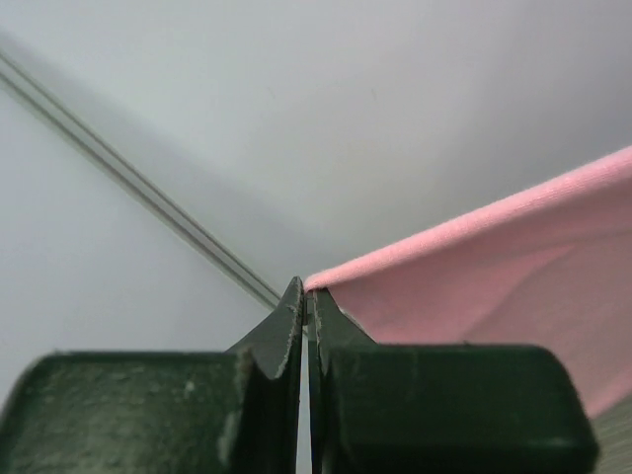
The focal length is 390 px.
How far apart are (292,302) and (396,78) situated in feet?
1.778

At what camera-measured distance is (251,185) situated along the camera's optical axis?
659 millimetres

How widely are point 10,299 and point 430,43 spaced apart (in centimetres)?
60.5

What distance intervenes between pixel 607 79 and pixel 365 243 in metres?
0.477

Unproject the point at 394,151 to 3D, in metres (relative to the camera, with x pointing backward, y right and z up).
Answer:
(-0.650, 0.130, 0.147)

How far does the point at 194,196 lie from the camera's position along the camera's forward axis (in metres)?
0.660

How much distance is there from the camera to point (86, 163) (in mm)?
559

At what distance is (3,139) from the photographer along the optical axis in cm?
46.8

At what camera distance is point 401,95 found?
0.593 meters

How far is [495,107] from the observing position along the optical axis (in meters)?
0.620

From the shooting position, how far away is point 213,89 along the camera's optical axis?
55.5cm

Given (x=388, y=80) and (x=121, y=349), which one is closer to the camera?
(x=121, y=349)

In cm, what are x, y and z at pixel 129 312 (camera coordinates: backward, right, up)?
(-49.9, -24.3, -9.5)

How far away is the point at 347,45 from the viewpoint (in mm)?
541

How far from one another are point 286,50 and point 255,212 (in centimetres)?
27.5

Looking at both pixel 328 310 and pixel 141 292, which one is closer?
pixel 328 310

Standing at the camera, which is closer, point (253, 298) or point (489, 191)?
point (489, 191)
